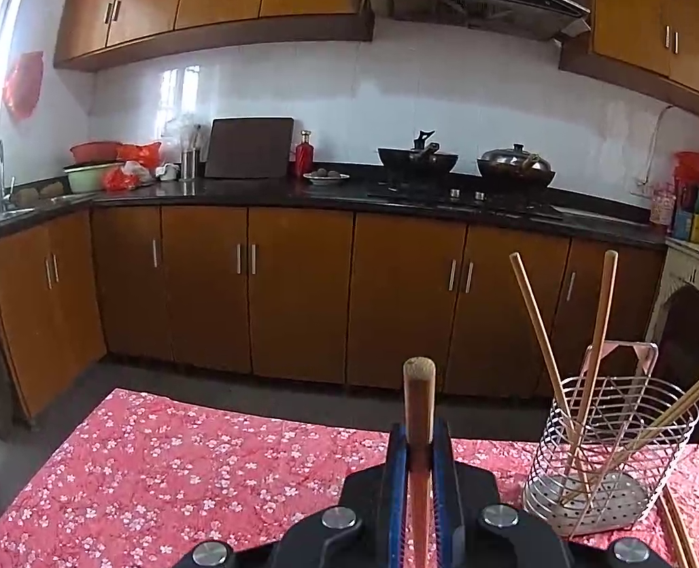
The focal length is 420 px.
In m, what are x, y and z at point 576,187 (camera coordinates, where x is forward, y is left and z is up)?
(1.786, -1.077, 0.498)

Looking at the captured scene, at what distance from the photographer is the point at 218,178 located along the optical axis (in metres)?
1.91

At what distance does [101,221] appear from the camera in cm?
155.0

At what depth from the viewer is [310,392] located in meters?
1.64

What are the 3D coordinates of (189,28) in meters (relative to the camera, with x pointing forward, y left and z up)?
(1.475, 0.733, 1.104)

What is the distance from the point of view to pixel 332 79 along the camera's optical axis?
71.94 inches

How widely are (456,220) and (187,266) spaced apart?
1.01 meters

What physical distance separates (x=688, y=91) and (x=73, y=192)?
295.4 centimetres

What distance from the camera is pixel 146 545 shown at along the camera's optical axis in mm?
277

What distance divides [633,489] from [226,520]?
408 millimetres

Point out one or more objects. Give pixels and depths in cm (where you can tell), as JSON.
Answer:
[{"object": "wire holder", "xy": [610, 467]}, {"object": "tabletop", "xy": [164, 500], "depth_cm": 33.0}]

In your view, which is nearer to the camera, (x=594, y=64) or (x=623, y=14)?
(x=623, y=14)

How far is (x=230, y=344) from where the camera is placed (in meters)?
1.63

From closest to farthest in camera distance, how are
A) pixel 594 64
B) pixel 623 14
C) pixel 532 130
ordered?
pixel 623 14 → pixel 594 64 → pixel 532 130

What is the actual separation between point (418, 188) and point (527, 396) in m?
0.94

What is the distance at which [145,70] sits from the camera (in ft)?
6.29

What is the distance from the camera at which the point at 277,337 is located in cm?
158.9

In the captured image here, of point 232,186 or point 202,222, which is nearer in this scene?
point 202,222
